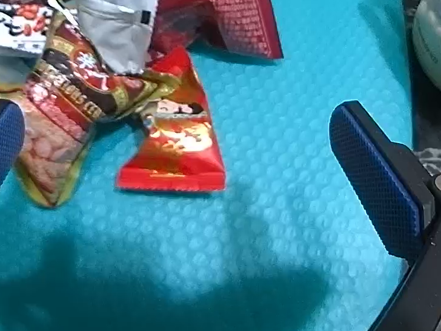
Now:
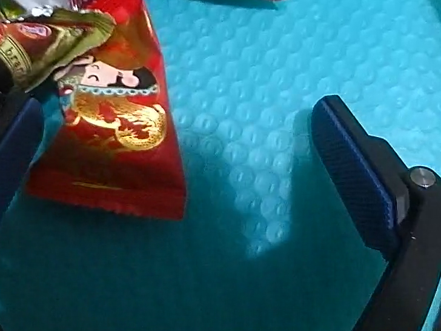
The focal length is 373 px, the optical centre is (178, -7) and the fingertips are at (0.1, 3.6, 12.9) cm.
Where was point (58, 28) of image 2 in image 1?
[145, 82]
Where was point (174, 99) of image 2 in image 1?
[213, 122]
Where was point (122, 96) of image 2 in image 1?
[184, 118]
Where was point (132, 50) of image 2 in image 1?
[186, 92]
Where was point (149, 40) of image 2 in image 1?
[197, 86]
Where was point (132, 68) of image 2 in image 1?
[187, 102]
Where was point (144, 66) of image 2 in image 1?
[195, 101]
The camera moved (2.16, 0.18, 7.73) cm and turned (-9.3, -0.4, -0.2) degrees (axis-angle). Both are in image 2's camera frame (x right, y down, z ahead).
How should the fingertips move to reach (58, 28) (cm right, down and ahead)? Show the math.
Same point in image 1: (145, 82)
Lens distortion: small
Without the rotation = (145, 82) rotated by (9.3, 0.4, 0.2) degrees = (148, 20)
Parallax in x = 148 − 58 = 90 px
Pixels from centre = 148 − 178 = -30 px
Depth = (focal length × move right − pixels from centre × move ahead) / parallax = (373 × 2.16 − (-30) × 7.73) / 90 = (805.68 − (-231.9)) / 90 = 1037.58 / 90 = 11.5 cm
Right of the camera ≈ -3.9 cm
Down from the camera ≈ 1.2 cm
Offset = (right, down, depth) − fingertips = (-3.9, 1.2, 11.5) − (0.1, 3.6, 12.9) = (-4.0, -2.4, -1.4) cm
Is that point where the fingertips would close? no
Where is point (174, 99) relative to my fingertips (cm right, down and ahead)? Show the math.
Same point in image 1: (213, 122)
Lens distortion: too large to triangulate
Depth ≈ 13.2 cm
Right of the camera ≈ -0.2 cm
Down from the camera ≈ 3.9 cm
Offset = (right, down, depth) − fingertips = (-0.2, 3.9, 13.2) − (0.1, 3.6, 12.9) = (-0.3, 0.3, 0.3) cm
Is that point where the fingertips would close? yes
